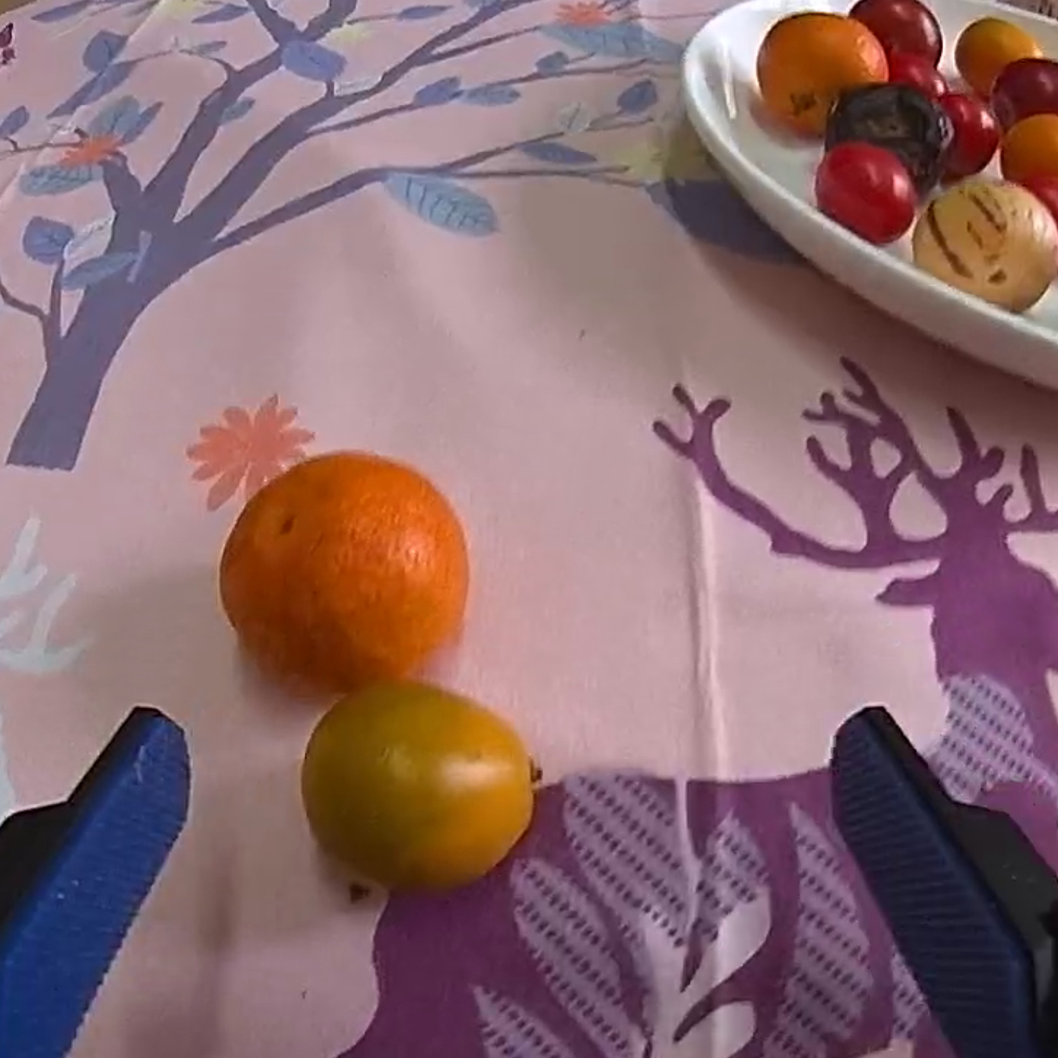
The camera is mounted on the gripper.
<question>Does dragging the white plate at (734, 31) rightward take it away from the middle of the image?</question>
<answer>yes</answer>
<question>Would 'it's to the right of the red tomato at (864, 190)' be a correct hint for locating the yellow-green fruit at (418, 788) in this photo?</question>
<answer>no</answer>
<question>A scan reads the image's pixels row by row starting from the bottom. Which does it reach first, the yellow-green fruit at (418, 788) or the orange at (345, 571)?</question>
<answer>the yellow-green fruit</answer>
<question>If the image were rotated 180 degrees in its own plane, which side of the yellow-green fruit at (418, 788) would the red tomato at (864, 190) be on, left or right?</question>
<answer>left</answer>
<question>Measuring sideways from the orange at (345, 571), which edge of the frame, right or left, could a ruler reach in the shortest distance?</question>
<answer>left</answer>
